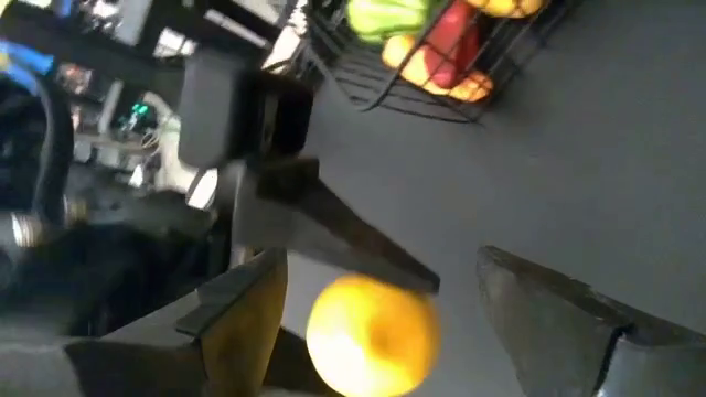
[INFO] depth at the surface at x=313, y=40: 488 millimetres.
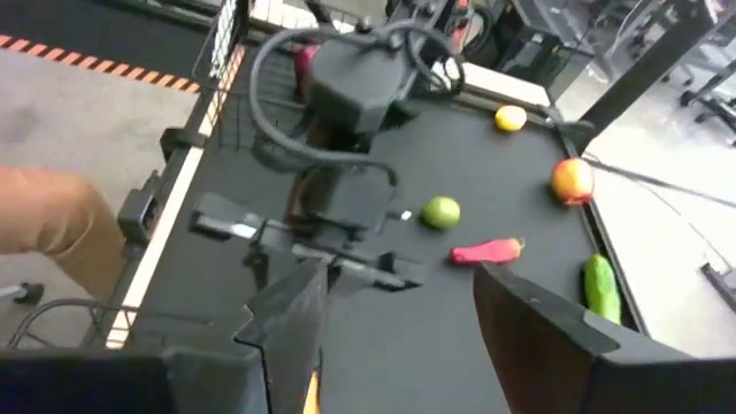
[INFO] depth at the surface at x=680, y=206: 2484 millimetres.
